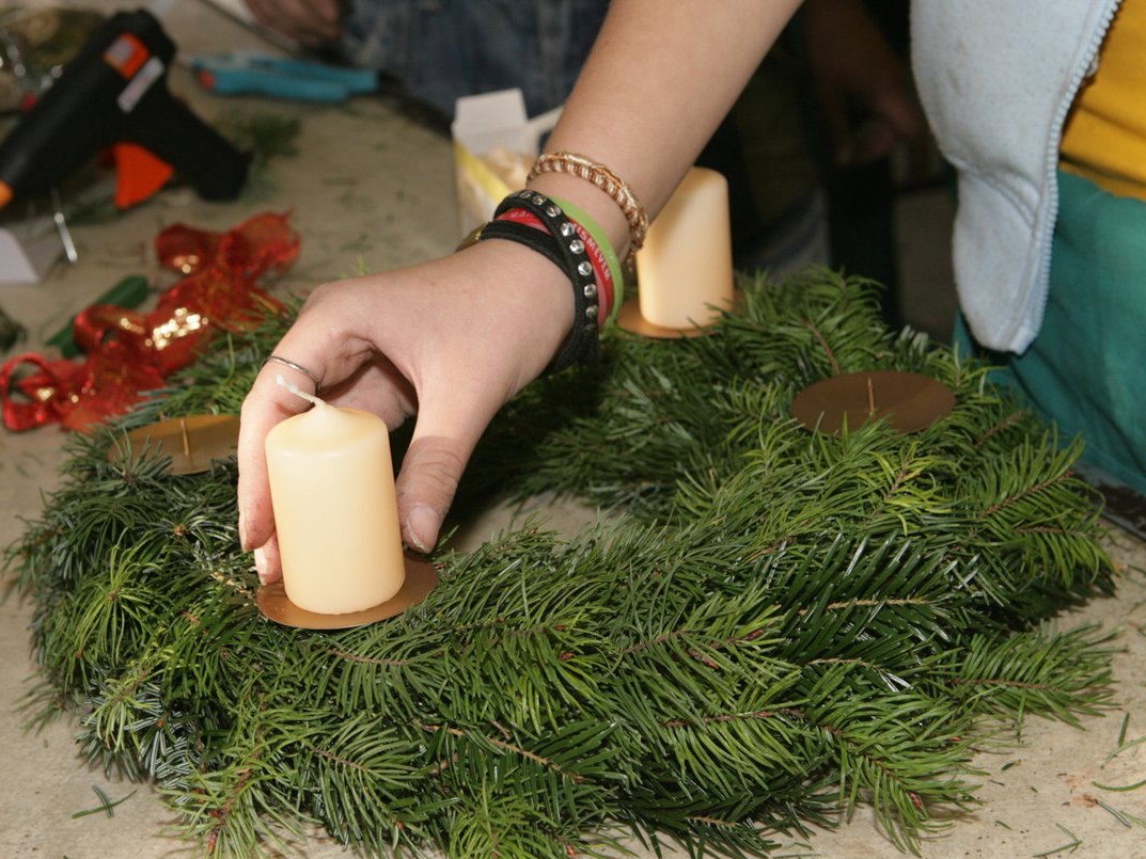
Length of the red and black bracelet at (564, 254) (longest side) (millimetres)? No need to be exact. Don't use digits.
Seventy millimetres

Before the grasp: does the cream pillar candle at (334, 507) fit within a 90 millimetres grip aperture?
Yes

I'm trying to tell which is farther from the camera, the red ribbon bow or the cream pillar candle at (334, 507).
The red ribbon bow

